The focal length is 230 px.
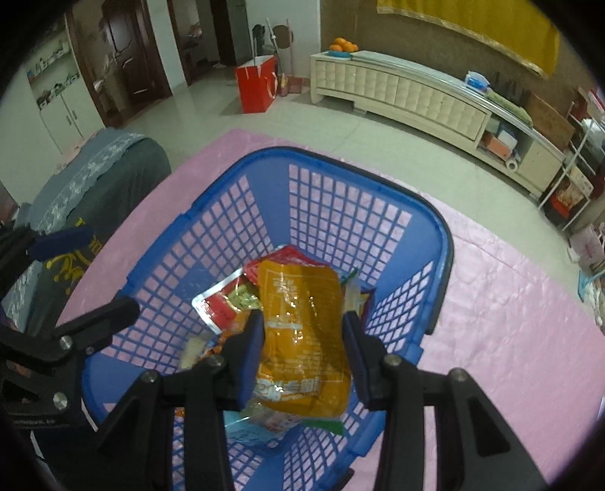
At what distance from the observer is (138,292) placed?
13.3cm

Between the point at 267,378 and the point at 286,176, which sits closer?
the point at 267,378

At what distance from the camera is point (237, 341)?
86 millimetres

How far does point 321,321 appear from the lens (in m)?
0.12

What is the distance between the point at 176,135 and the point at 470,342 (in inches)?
70.29

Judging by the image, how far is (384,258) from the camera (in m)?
0.20

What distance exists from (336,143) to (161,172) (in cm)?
85.4

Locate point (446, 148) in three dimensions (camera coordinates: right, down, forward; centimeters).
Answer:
(83.9, -63.5, 106.3)

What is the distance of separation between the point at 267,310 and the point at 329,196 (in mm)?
117

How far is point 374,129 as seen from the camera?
1.14 metres

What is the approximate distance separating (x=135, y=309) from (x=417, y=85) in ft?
4.69

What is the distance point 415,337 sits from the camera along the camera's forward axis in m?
0.10

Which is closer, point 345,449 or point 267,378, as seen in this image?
point 345,449

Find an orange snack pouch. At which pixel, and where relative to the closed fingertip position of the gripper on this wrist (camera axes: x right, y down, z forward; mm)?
(302,321), offset (-2, -3, -13)

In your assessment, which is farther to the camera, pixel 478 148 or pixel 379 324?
pixel 478 148

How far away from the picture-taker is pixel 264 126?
1.20 meters

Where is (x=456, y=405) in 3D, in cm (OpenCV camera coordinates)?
(4.7, 4.5, 4.8)

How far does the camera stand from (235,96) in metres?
1.51
